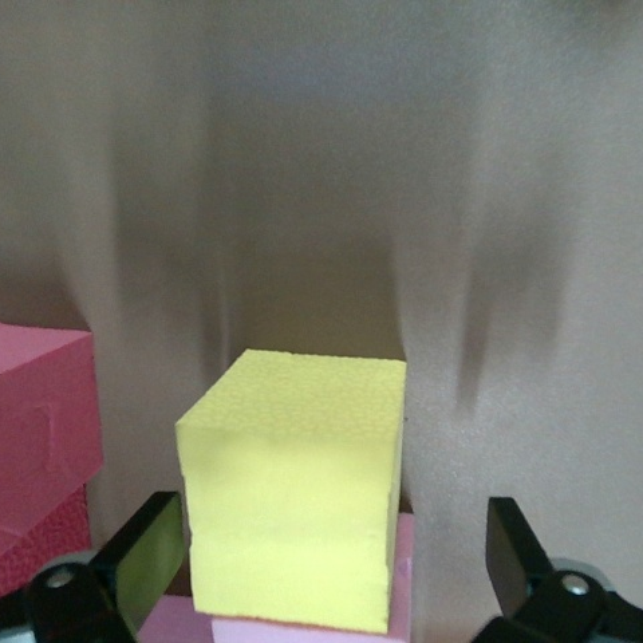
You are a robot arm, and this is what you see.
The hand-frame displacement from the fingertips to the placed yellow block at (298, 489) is 0.9 centimeters left, 2.1 centimeters up and 2.4 centimeters back.
